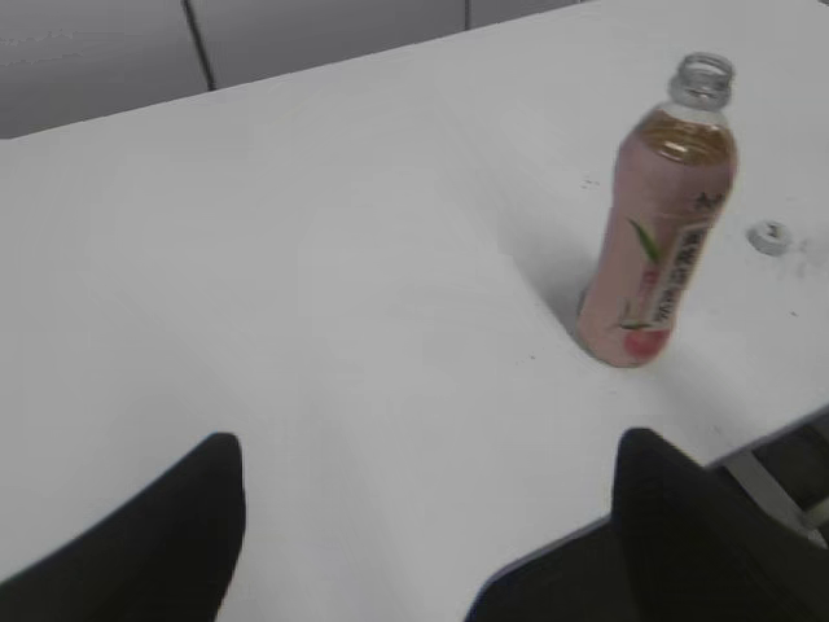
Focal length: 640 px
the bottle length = 197 mm
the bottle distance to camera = 318 mm
